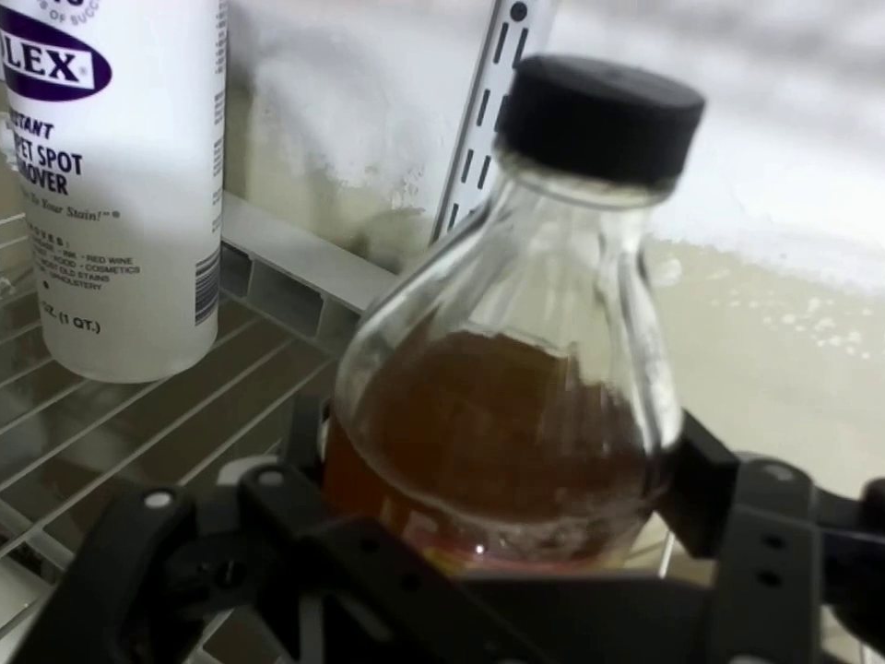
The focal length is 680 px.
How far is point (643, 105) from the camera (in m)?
0.104
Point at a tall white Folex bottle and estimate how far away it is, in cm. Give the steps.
Pixel: (130, 204)
Edge pixels: (22, 191), (221, 191)
Apparent span = 221 - 22 = 199 px
Actual span ~ 7.5 cm
Distance from the camera = focal length * actual span / apparent span = 680 * 7.5 / 199 = 25.6 cm
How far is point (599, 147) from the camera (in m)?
0.106
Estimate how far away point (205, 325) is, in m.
0.309
